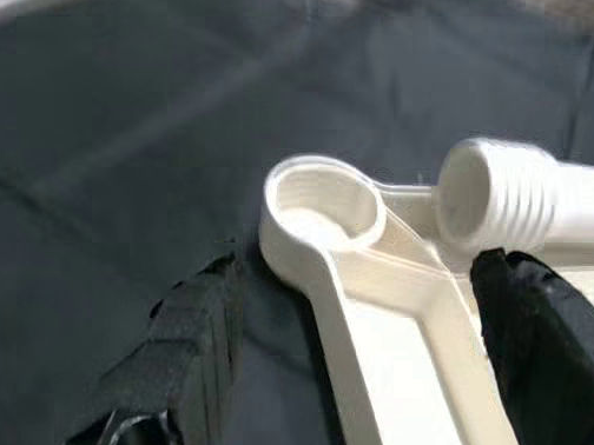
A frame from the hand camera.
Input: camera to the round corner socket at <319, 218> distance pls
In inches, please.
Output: Approx. 10.3 in
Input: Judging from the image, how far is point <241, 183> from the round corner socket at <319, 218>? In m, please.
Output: Approx. 0.058 m
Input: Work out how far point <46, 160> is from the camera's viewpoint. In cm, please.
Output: Approx. 27.5 cm
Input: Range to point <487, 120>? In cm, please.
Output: Approx. 40.4 cm
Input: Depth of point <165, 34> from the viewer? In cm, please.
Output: Approx. 40.5 cm
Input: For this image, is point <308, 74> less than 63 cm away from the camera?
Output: Yes
